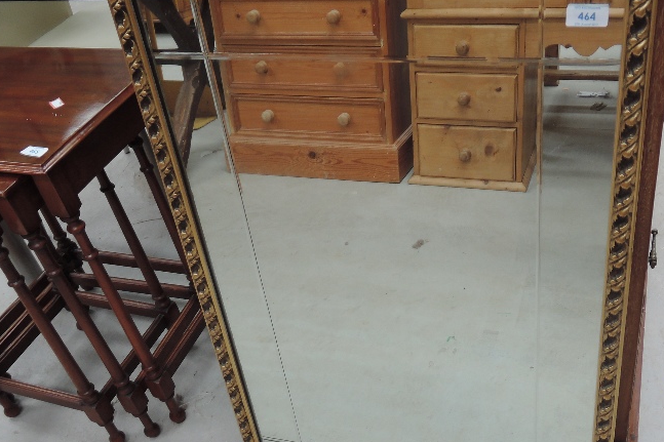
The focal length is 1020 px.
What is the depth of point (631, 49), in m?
1.201
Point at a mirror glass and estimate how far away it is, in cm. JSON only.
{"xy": [407, 219], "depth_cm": 146.4}
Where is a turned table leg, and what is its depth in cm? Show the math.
Position in the image: (93, 335)
Endpoints: (32, 233), (155, 436)
Span in pixels = √((155 - 32)² + (436 - 233)²) = 237 px
Actual span ≈ 43.2 cm
Distance = focal length · actual span / span in pixels = 1020 · 43.2 / 237 = 185.9 cm
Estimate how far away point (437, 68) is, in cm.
130.1
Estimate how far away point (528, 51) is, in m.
1.234
